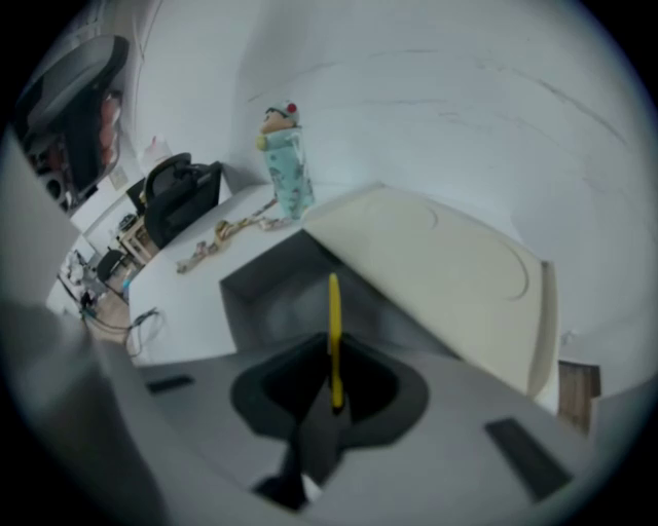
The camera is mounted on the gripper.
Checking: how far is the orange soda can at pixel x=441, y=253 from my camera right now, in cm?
The camera can't see the orange soda can from here.
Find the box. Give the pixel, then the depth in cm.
x=269, y=293, 18 centimeters
